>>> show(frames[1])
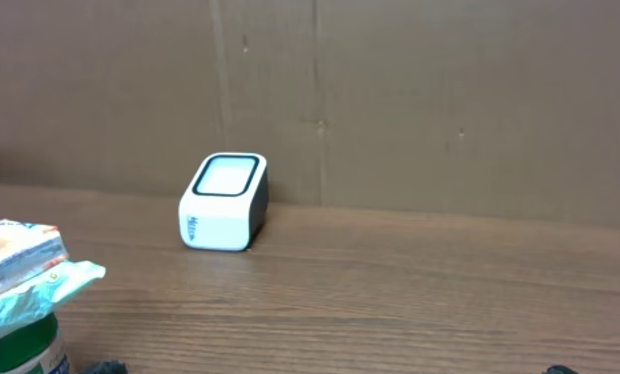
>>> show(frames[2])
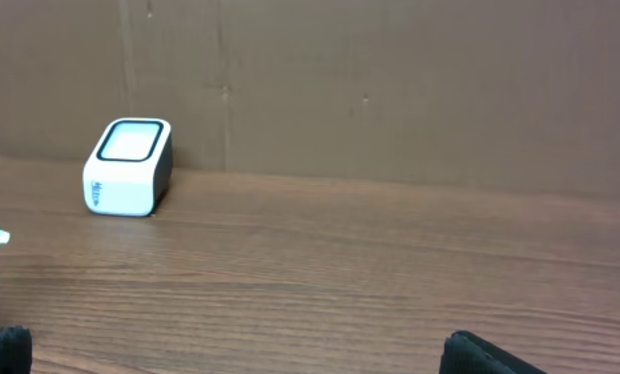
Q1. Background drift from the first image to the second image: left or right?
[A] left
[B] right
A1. [A] left

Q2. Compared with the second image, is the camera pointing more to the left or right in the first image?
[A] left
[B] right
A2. [A] left

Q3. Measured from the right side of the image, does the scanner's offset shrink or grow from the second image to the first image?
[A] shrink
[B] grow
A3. [A] shrink

